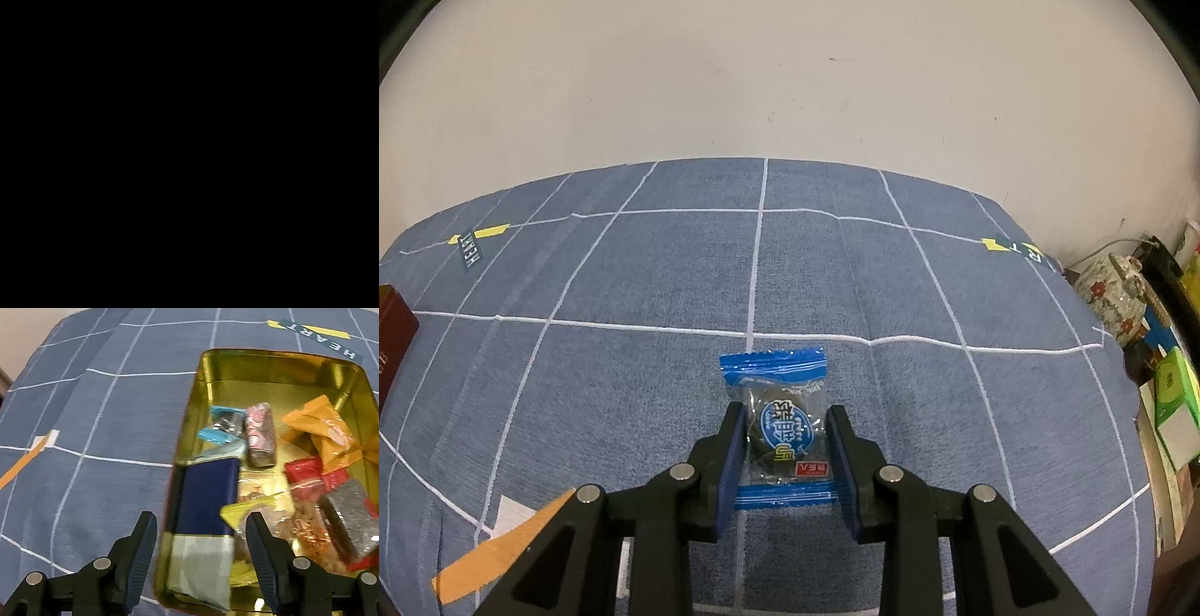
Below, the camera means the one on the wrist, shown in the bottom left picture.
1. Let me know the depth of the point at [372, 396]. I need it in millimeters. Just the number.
168
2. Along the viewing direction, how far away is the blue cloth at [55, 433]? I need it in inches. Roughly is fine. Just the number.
10
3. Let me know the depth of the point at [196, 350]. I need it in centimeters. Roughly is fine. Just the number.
30
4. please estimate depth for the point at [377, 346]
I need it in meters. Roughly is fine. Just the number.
0.26
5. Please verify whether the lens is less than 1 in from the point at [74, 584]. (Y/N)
N
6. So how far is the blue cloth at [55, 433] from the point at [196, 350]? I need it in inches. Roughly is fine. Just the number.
8
